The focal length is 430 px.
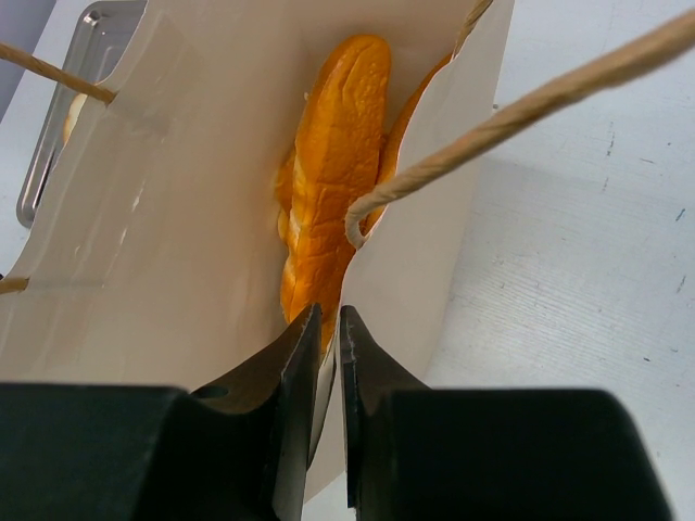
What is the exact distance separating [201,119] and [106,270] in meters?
0.08

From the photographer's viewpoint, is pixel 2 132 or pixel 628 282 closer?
pixel 628 282

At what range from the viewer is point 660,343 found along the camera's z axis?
0.35 metres

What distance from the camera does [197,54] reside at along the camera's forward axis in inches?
6.77

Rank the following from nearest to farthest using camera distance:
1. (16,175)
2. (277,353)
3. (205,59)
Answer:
(277,353) < (205,59) < (16,175)

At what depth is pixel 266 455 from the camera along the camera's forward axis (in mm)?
62

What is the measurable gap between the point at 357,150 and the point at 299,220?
0.186 feet

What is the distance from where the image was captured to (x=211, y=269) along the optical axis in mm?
242

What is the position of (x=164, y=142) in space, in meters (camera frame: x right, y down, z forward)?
(-0.080, -0.054, 0.185)

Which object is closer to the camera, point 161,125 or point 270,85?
point 161,125

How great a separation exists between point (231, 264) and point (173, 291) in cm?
4.3

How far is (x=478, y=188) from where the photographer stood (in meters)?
0.42

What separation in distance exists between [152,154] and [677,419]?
0.42 m

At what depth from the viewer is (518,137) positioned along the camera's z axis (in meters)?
0.41

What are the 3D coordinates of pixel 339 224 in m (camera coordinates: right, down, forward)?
(-0.005, -0.028, 0.277)

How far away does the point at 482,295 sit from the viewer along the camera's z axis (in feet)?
1.31

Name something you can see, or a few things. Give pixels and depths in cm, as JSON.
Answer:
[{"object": "long baguette", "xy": [332, 163], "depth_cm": 25.2}, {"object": "bag", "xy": [119, 163], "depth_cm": 17.0}]

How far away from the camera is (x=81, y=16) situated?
628 mm
